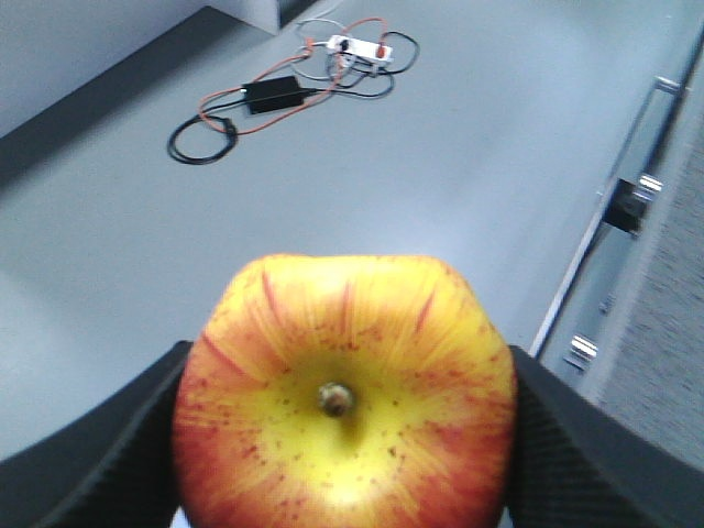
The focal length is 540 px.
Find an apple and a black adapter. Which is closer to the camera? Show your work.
Apple: pixel (345, 398), depth ≈ 9.5 cm
Black adapter: pixel (275, 94), depth ≈ 167.9 cm
Compare the depths: 9.5 < 167.9
Closer: apple
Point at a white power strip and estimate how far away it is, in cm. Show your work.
Location: (367, 50)
Edge pixels: (327, 42), (391, 57)
Size in the image = √((391 − 327)² + (57 − 42)²) = 66 px
Actual size ≈ 23.0 cm
Distance from the camera = focal length × actual size / size in the image = 540 × 23.0 / 66 = 188.2 cm
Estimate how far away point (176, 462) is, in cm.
9.4
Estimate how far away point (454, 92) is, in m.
1.808
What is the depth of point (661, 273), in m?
0.369
